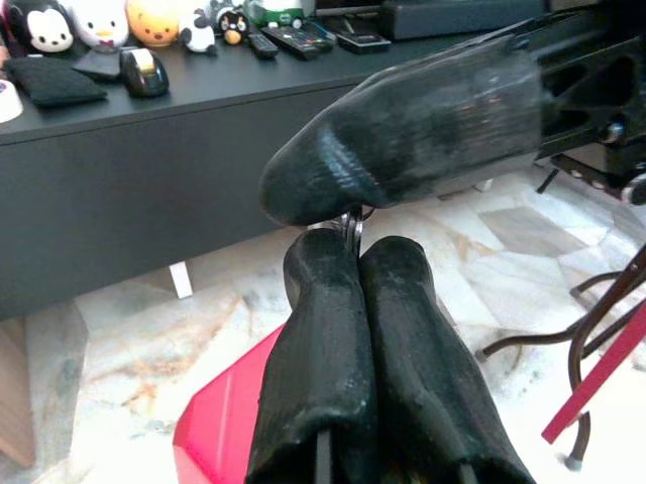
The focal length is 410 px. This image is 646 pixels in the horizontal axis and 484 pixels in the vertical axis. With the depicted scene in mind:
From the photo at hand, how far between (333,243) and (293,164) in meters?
0.020

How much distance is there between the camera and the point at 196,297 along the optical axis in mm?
1096

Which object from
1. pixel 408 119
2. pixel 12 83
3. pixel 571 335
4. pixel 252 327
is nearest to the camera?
pixel 408 119

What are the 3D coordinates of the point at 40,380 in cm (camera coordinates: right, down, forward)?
(-63.5, 31.5, 89.9)

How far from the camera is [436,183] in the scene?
9.7 cm

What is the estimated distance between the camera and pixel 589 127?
9.7 centimetres

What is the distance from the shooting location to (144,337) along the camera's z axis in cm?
99.5

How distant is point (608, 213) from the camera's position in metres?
1.552

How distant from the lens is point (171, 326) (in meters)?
1.023

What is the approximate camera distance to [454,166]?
0.094 meters

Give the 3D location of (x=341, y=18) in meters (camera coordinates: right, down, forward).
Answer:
(0.037, -0.553, 1.022)

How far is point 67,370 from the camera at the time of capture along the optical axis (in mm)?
923

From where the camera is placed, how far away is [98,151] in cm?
64.8

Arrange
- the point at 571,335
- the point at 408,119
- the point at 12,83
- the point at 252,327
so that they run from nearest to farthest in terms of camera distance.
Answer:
1. the point at 408,119
2. the point at 12,83
3. the point at 571,335
4. the point at 252,327

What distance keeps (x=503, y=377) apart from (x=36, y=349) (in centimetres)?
109.7

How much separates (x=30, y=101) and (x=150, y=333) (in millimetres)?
585

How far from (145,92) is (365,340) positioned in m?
0.716

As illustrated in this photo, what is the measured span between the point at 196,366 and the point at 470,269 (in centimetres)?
81.9

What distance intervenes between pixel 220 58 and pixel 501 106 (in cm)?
86.2

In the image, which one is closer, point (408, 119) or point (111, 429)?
point (408, 119)

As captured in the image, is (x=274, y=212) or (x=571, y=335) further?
(x=571, y=335)

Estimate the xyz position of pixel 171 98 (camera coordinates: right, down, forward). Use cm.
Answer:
(-26.3, -23.8, 68.8)

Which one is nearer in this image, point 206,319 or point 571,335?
point 571,335
